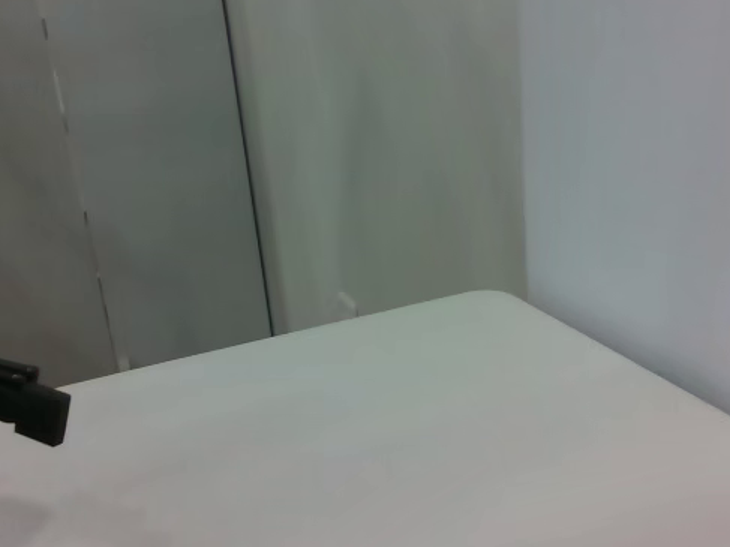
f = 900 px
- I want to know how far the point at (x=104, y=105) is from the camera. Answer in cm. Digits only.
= 185.3
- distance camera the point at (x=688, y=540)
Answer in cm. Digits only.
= 47.6
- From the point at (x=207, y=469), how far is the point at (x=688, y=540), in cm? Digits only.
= 28.3
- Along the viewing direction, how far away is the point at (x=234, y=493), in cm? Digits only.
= 54.9
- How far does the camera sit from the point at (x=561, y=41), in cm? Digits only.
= 66.6
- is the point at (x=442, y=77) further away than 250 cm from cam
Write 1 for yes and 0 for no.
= 0
